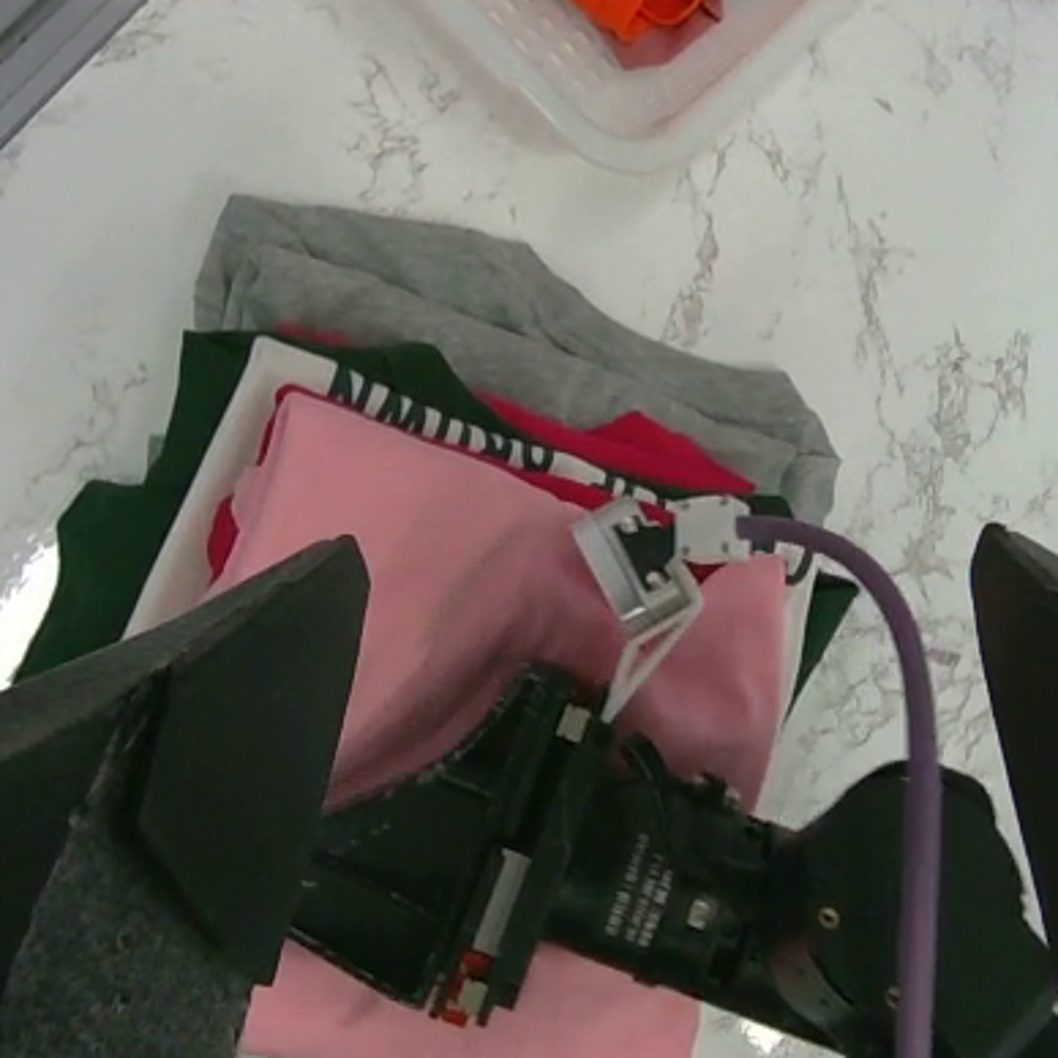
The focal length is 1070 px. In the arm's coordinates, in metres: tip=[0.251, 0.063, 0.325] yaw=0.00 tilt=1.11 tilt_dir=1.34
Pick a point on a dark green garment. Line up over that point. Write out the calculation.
Dark green garment: at (110, 533)
Going straight down, the gripper lands at: (398, 593)
Offset right in the picture ≈ -0.088 m
Offset up in the picture ≈ 0.022 m
Picture right, in the arm's axes = (cos(yaw), sin(yaw)) = (cos(0.00), sin(0.00)) = (1.000, 0.000)
Picture up, in the arm's axes = (-sin(yaw), cos(yaw)) = (0.000, 1.000)
Move = offset right * picture right + offset up * picture up = -0.088 * (1.000, 0.000) + 0.022 * (0.000, 1.000) = (-0.088, 0.022) m
Goal = tip + move = (0.251, 0.063) + (-0.088, 0.022) = (0.163, 0.085) m
Length of the move = sqrt((-0.088)^2 + 0.022^2) = 0.091 m
Lined up to begin with (within 0.02 m)? 0.091 >= 0.02, so no
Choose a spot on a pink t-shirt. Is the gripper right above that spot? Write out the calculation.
Pink t-shirt: at (481, 587)
Going straight down, the gripper lands at: (398, 593)
Offset right in the picture ≈ 0.026 m
Offset up in the picture ≈ 0.002 m
Picture right, in the arm's axes = (cos(yaw), sin(yaw)) = (cos(0.00), sin(0.00)) = (1.000, 0.000)
Picture up, in the arm's axes = (-sin(yaw), cos(yaw)) = (0.000, 1.000)
Move = offset right * picture right + offset up * picture up = 0.026 * (1.000, 0.000) + 0.002 * (0.000, 1.000) = (0.026, 0.002) m
Goal = tip + move = (0.251, 0.063) + (0.026, 0.002) = (0.277, 0.065) m
Length of the move = sqrt(0.026^2 + 0.002^2) = 0.026 m
Lined up (within 0.02 m)? 0.026 >= 0.02, so no
